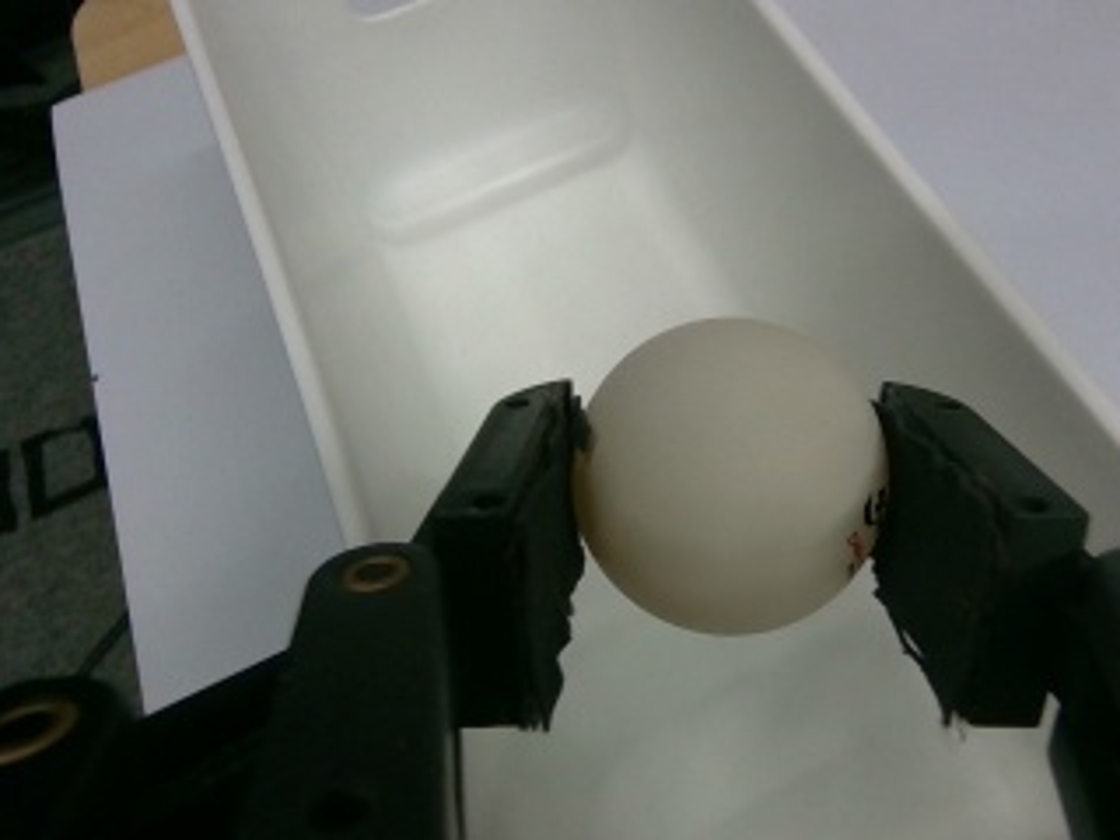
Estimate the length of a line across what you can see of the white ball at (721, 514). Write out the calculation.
Actual span ≈ 3.8 cm
Edge pixels: (695, 629), (766, 326)
Span in the image = √((766 - 695)² + (629 - 326)²) = 311 px
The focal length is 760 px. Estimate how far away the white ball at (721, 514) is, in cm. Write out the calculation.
Depth = focal length · actual span / span in the image = 760 · 3.8 / 311 = 9.3 cm
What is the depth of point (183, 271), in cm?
24.1
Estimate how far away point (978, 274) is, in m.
0.107
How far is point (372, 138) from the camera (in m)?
0.221
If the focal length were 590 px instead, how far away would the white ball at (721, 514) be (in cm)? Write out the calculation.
Depth = focal length · actual span / span in the image = 590 · 3.8 / 311 = 7.2 cm
